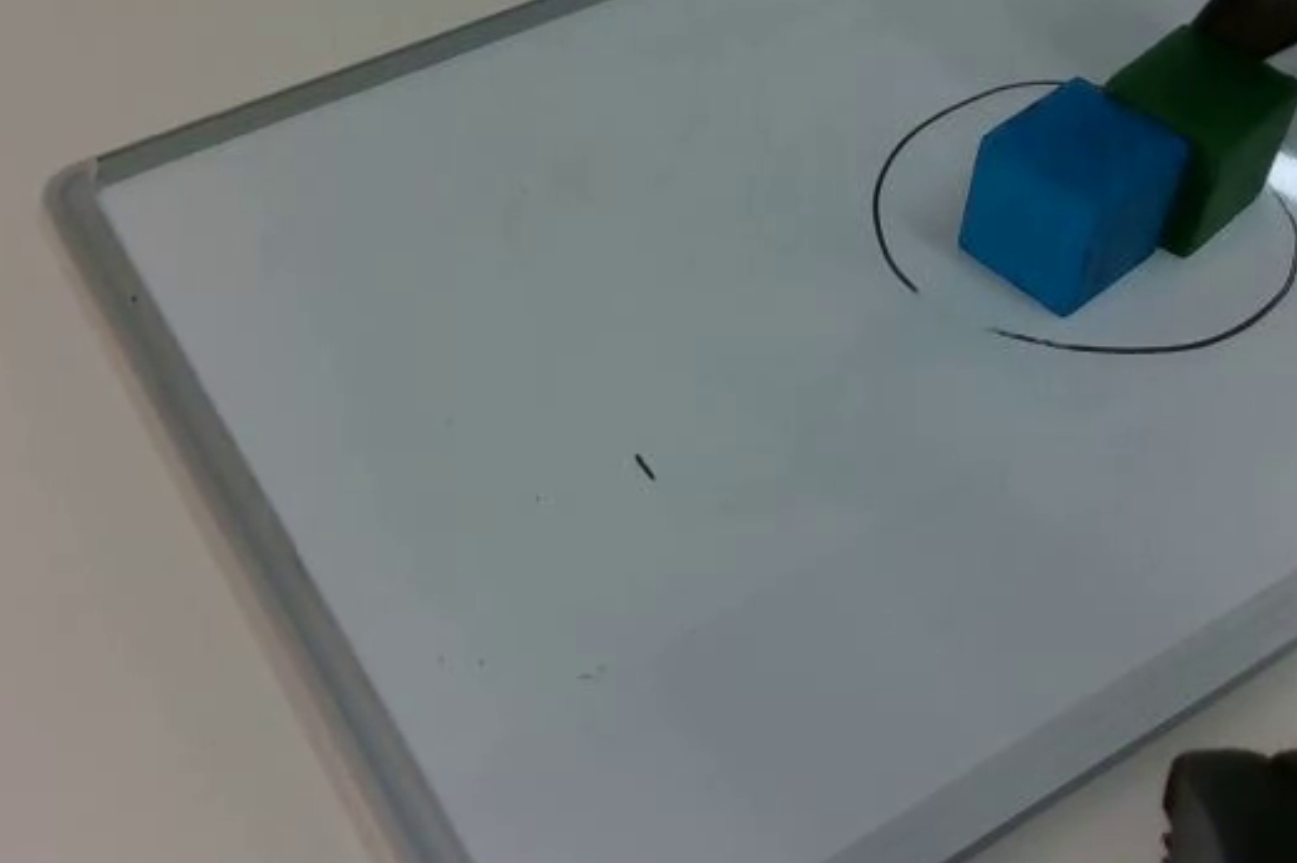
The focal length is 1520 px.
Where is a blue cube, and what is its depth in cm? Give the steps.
Pixel: (1081, 175)
Opposite edges: (1016, 284), (1120, 105)
Size in the image = √((1120 − 1016)² + (284 − 105)²) = 207 px
Actual size ≈ 6.7 cm
Depth = focal length × actual size / size in the image = 1520 × 6.7 / 207 = 49.2 cm
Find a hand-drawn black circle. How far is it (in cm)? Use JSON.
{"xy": [1245, 325], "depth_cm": 52.1}
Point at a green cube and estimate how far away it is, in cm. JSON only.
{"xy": [1223, 101], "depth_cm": 51.4}
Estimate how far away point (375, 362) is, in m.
0.51
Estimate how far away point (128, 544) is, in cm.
46.7
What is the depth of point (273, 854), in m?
0.40
